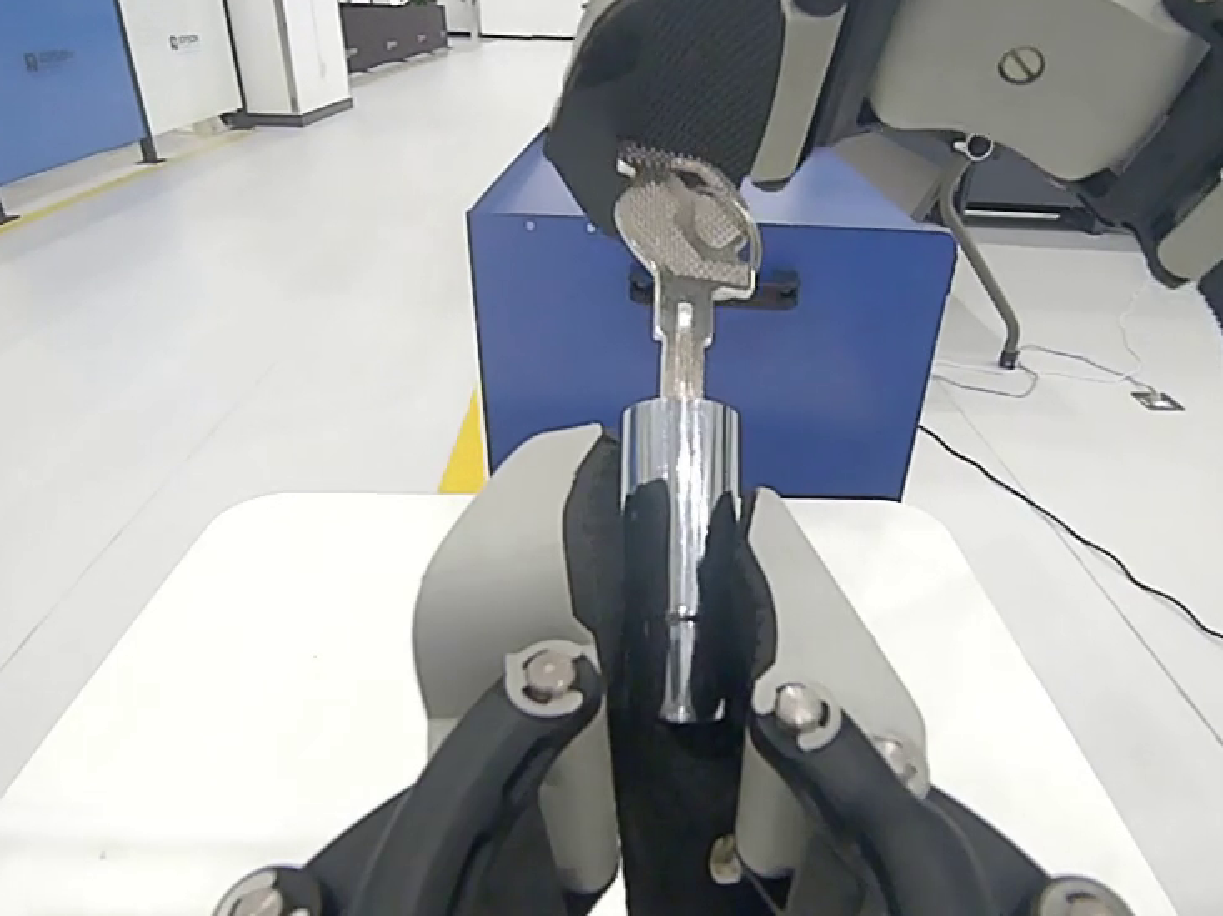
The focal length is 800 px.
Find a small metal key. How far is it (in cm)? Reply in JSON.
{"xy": [690, 227], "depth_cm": 14.6}
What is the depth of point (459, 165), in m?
4.613
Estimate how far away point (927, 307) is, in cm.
68.1
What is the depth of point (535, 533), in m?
0.104
